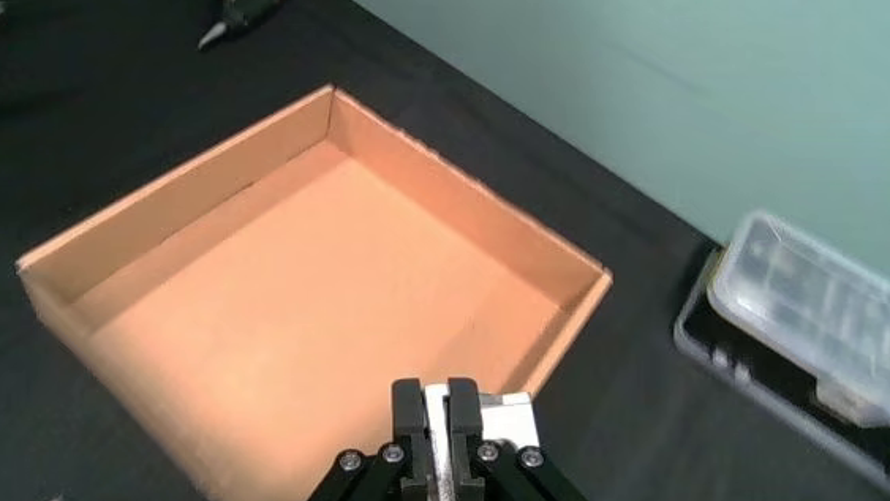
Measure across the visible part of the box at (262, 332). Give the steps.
Physical span: about 21.2 cm
Edge pixels: (130, 411), (494, 196)
Span in the image = sqrt((494 - 130)^2 + (411 - 196)^2) = 423 px
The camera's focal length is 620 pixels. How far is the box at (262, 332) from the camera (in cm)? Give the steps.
Depth = focal length * physical span / span in the image = 620 * 21.2 / 423 = 31.1 cm
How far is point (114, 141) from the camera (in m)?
0.379
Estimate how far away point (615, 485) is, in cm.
28.9
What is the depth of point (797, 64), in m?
0.581
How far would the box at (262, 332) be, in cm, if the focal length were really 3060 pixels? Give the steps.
Depth = focal length * physical span / span in the image = 3060 * 21.2 / 423 = 153.4 cm
